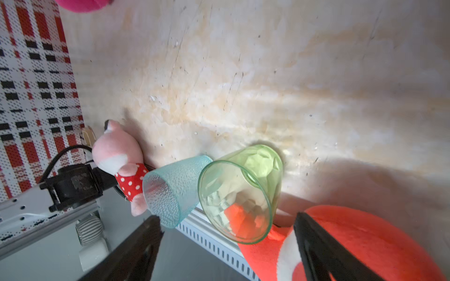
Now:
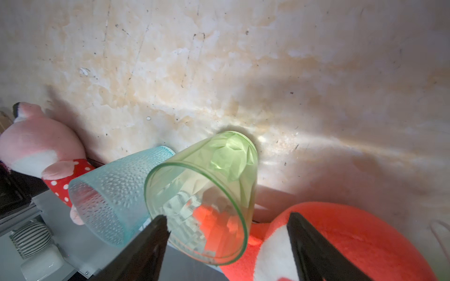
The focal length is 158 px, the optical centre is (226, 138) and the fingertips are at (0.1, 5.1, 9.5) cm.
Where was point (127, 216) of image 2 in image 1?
[182, 202]
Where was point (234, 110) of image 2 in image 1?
[263, 128]
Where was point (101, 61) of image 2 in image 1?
[166, 91]
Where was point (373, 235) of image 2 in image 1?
[377, 229]
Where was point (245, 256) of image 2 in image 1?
[269, 249]
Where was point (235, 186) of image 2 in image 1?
[262, 181]
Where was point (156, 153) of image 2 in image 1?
[200, 160]
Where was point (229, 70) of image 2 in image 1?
[260, 98]
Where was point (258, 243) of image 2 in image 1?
[282, 239]
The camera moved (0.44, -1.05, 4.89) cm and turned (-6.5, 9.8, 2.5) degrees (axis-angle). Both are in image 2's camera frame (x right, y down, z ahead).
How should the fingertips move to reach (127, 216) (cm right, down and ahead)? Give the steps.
Same point in image 1: (182, 202)
Lens distortion: small
Corrected for the turn = (182, 202) rotated by (6.5, -9.8, -2.5) degrees = (156, 188)
Parallax in x = 156 − 127 = 29 px
Pixels from centre = 156 − 226 = -70 px
Depth = (focal length × move right − pixels from centre × move ahead) / parallax = (158 × 0.44 − (-70) × 4.89) / 29 = (69.52 − (-342.3)) / 29 = 411.82 / 29 = 14.2 cm
Right of the camera ≈ -9.0 cm
Down from the camera ≈ 6.6 cm
From the fingertips = (right, down, depth) − fingertips = (-9.0, 6.6, 14.2) − (0.1, 5.1, 9.5) = (-9.1, 1.5, 4.7) cm
Between the fingers? no
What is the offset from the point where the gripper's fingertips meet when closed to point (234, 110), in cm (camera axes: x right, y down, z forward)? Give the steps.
Same point in image 1: (263, 128)
Lens distortion: small
Corrected for the turn = (263, 128) rotated by (6.5, -9.8, -2.5) degrees = (235, 109)
Parallax in x = 235 − 234 = 1 px, too small to triangulate
Depth by eye ≈ 17.0 cm
Right of the camera ≈ 0.8 cm
Down from the camera ≈ -2.8 cm
From the fingertips = (right, down, depth) − fingertips = (0.8, -2.8, 17.0) − (0.1, 5.1, 9.5) = (0.7, -7.9, 7.5) cm
Between the fingers? no
